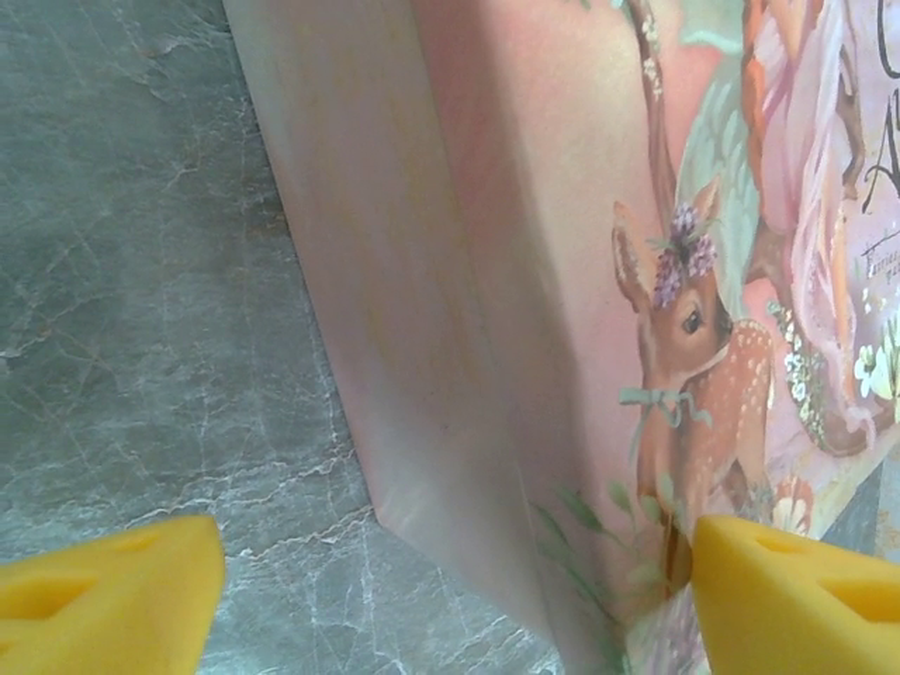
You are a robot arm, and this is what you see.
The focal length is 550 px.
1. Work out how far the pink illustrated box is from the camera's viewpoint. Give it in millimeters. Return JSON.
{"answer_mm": 73}
